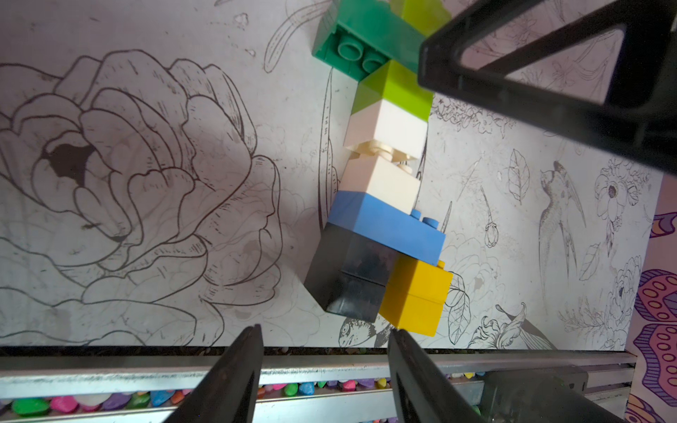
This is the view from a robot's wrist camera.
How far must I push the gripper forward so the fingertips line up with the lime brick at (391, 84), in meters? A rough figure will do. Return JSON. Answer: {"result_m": 0.07}
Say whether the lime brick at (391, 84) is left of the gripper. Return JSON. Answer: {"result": false}
